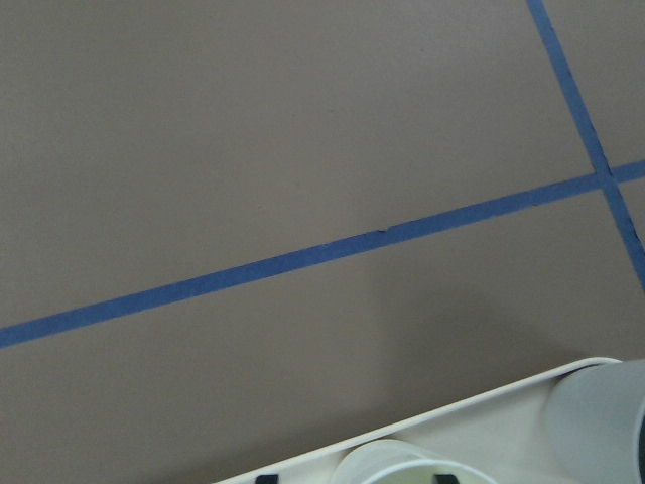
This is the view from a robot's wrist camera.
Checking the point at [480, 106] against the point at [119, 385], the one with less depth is the point at [119, 385].
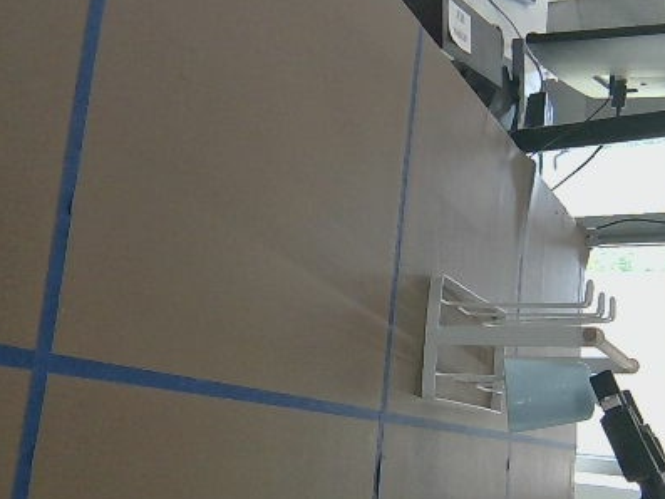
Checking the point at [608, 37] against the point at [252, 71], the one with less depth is the point at [252, 71].
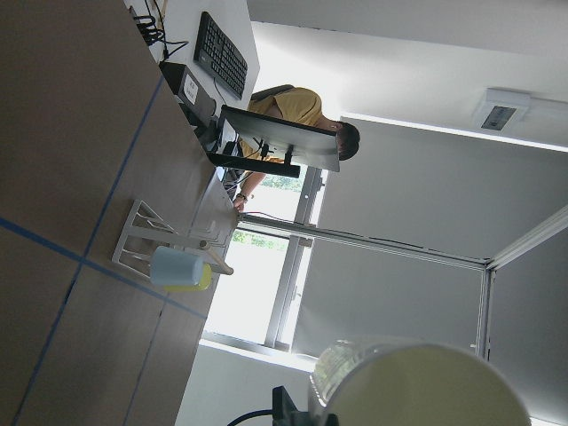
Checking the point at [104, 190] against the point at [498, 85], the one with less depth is the point at [104, 190].
